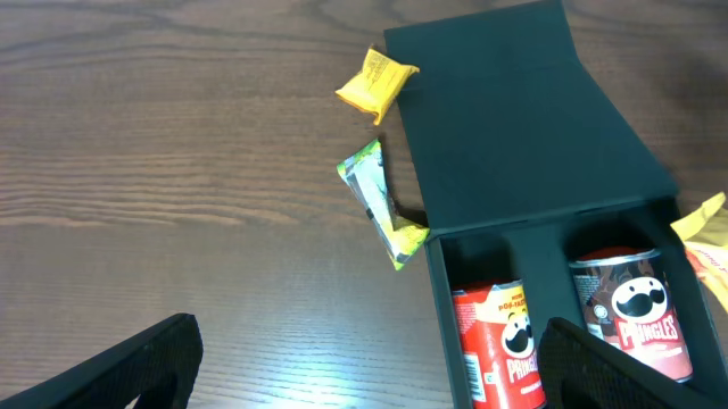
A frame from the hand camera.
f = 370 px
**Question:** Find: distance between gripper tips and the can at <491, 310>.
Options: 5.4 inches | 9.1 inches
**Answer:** 9.1 inches

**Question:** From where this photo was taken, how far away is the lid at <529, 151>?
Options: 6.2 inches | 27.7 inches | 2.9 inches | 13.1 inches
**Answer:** 13.1 inches

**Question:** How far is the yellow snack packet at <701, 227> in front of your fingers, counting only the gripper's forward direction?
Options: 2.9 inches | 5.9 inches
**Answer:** 5.9 inches

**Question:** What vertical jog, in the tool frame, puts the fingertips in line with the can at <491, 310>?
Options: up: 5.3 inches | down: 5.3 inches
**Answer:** down: 5.3 inches

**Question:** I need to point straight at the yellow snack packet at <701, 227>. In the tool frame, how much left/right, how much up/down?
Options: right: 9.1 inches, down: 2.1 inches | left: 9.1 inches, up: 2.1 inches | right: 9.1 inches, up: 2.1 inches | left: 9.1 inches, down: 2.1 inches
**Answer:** right: 9.1 inches, down: 2.1 inches

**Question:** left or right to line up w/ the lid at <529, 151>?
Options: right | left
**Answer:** right

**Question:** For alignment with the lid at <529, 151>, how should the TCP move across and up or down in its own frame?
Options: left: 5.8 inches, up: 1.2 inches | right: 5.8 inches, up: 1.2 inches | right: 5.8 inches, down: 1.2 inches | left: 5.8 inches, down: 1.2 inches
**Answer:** right: 5.8 inches, down: 1.2 inches

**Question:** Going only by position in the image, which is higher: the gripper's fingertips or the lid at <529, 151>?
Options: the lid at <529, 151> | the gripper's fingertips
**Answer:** the lid at <529, 151>

